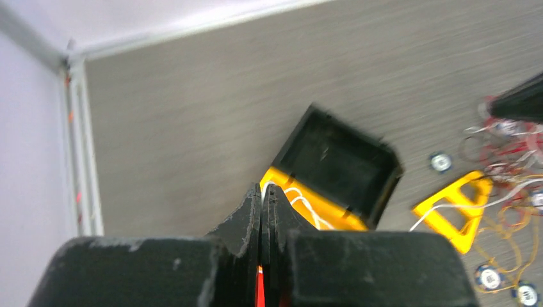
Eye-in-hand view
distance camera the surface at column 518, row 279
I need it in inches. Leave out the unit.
16.5

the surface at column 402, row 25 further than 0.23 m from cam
yes

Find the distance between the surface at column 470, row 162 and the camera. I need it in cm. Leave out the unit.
47.4

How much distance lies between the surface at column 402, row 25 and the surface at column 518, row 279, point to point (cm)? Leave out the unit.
48.8

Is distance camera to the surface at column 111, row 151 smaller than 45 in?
yes

